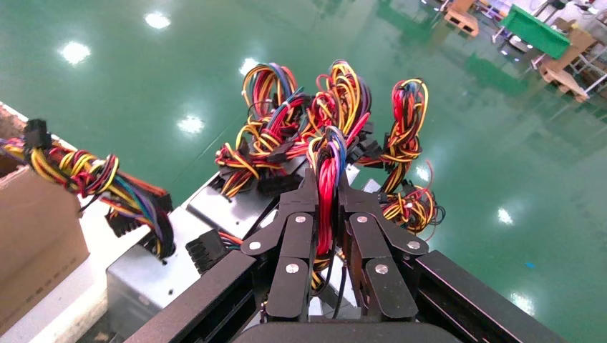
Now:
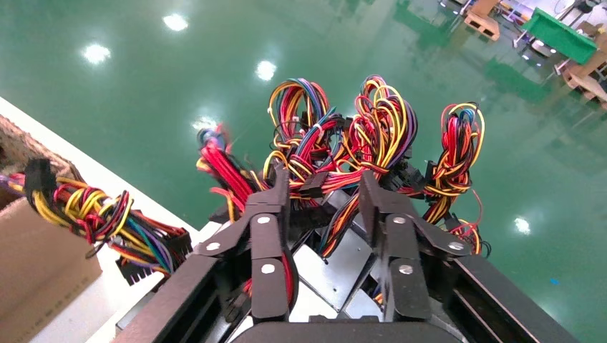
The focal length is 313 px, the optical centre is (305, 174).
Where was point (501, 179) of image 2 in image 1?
[481, 170]
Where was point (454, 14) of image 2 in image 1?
[435, 11]
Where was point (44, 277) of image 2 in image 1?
[34, 253]
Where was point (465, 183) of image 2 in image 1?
[416, 149]
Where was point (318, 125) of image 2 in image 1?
[286, 103]
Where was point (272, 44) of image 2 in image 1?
[255, 42]
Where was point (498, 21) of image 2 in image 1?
[477, 18]
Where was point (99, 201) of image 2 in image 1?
[89, 161]
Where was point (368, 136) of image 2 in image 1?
[329, 111]
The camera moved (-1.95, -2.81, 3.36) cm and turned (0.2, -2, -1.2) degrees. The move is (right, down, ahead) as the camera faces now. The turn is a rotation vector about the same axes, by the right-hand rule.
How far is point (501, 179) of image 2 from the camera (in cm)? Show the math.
Match in image 1: (481, 170)
Lens distortion: small
Corrected for the turn = (481, 170) rotated by (-0.2, 2, 1.2) degrees = (496, 175)
Shift in x = 496 − 501 = -5 px, too small to triangulate
Depth by eye ≈ 208.4 cm
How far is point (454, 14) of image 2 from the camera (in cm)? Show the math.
Match in image 1: (435, 11)
Lens distortion: small
Corrected for the turn = (435, 11) rotated by (-0.2, 2, 1.2) degrees = (451, 13)
Shift in x = 451 − 454 = -3 px, too small to triangulate
Depth by eye ≈ 355.4 cm
